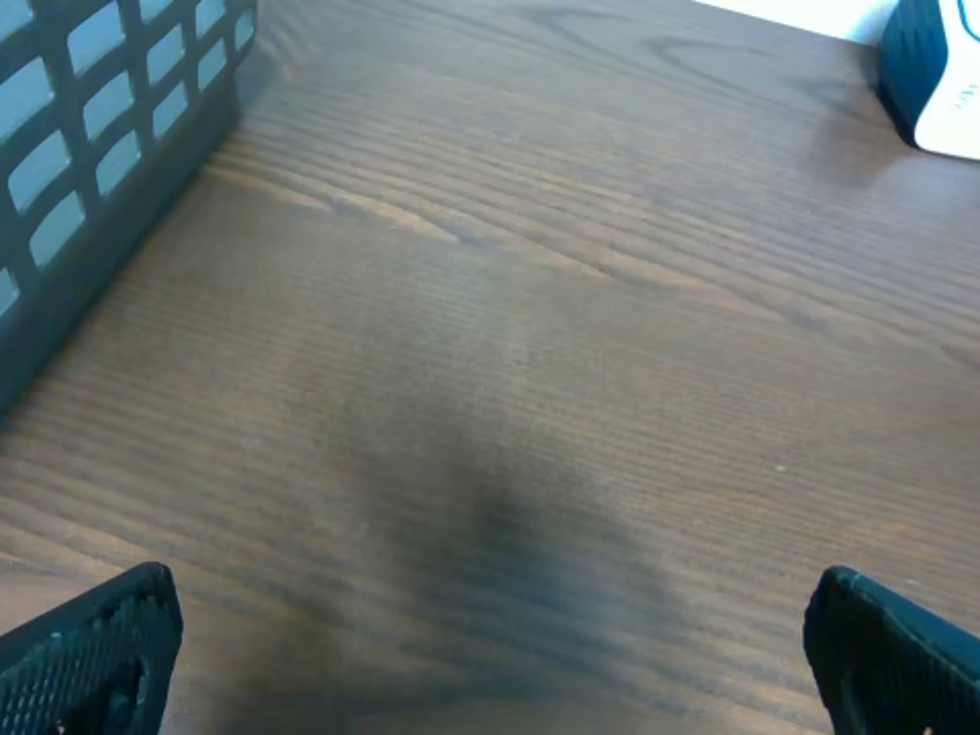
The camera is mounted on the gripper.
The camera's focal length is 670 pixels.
The TCP must translate sideways to align with the tall grey plastic basket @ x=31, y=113, by 12 centimeters to the left.
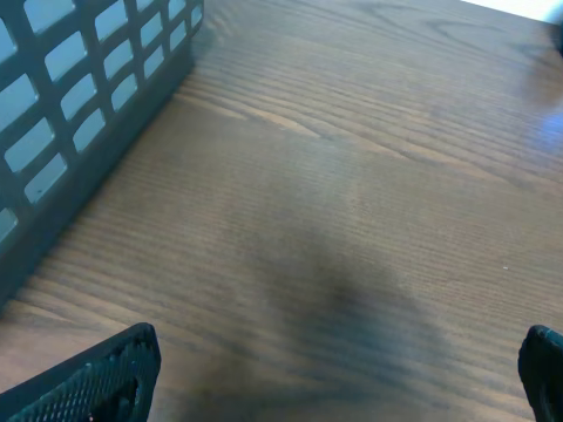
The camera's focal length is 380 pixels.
The TCP must translate sideways to align with the tall grey plastic basket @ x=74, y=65, by 12 centimeters to the left.
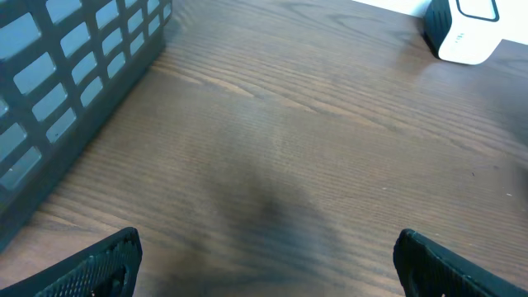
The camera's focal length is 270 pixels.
The TCP must translate sideways to align with the tall grey plastic basket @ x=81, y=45, by 12 centimeters to the left.
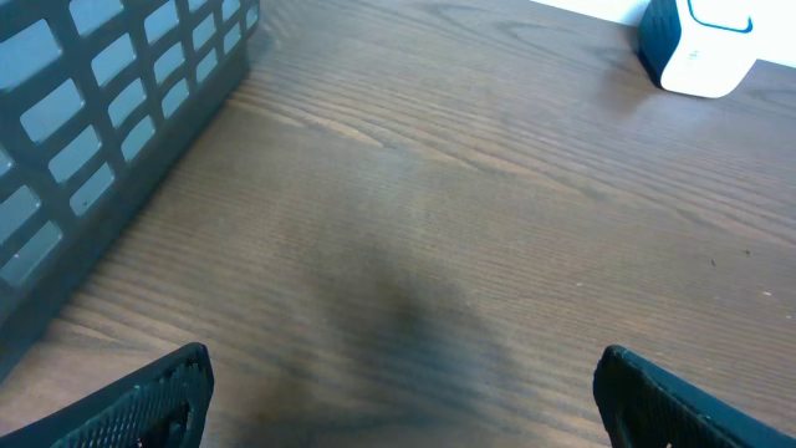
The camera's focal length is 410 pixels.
The TCP must translate sideways to align with the tall grey plastic basket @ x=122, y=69, by 12 centimeters to the left.
